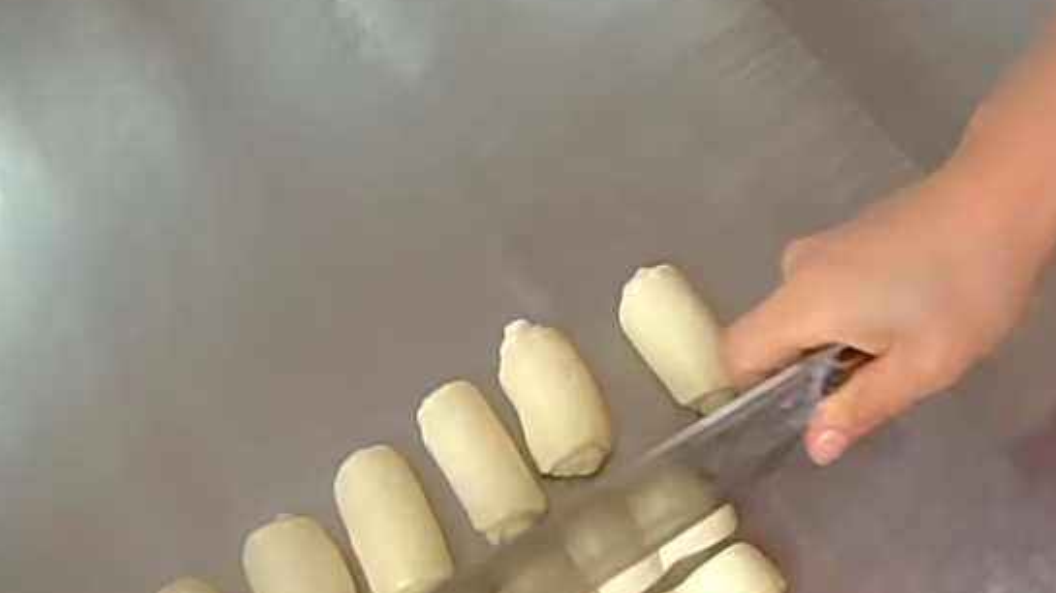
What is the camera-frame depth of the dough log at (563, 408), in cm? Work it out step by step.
Edges: (520, 319), (588, 476)
Actual span parallel to the image plane ≈ 8.1 cm
Span in the image = sqrt((588 - 520)^2 + (476 - 319)^2) = 171 px
Focal length ≈ 1110 px
Distance from the camera = focal length * actual span / span in the image = 1110 * 8.1 / 171 = 52.6 cm
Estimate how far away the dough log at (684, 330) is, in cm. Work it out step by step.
Edges: (632, 274), (728, 401)
Actual span parallel to the image plane ≈ 7.6 cm
Span in the image = sqrt((728 - 632)^2 + (401 - 274)^2) = 159 px
Distance from the camera = focal length * actual span / span in the image = 1110 * 7.6 / 159 = 53.1 cm
